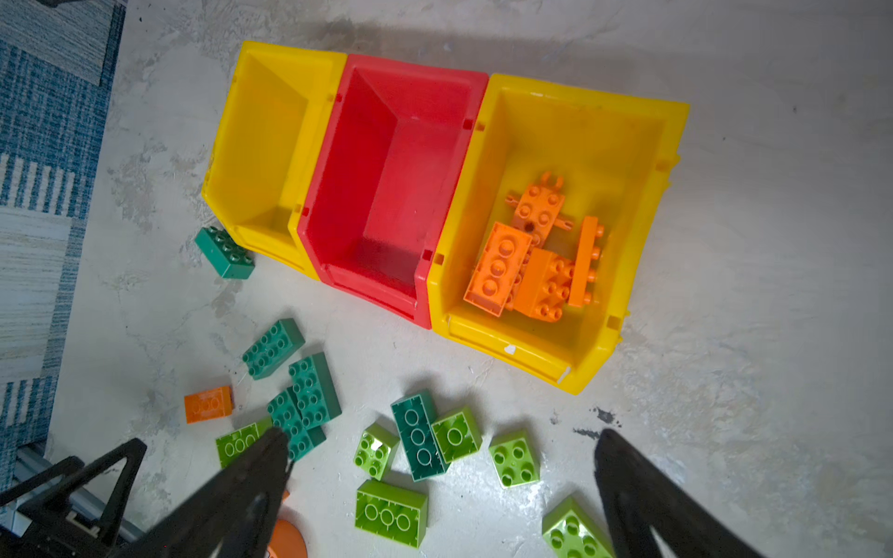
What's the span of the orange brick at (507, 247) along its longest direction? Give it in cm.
That's around 6.5 centimetres.

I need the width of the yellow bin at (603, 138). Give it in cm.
Maybe 11.7 centimetres.

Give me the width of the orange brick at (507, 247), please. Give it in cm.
I'd estimate 3.1 centimetres.

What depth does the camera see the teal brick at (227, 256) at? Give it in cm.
35.0 centimetres or so.

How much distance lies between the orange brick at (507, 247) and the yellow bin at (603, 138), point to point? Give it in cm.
My estimate is 9.6 centimetres.

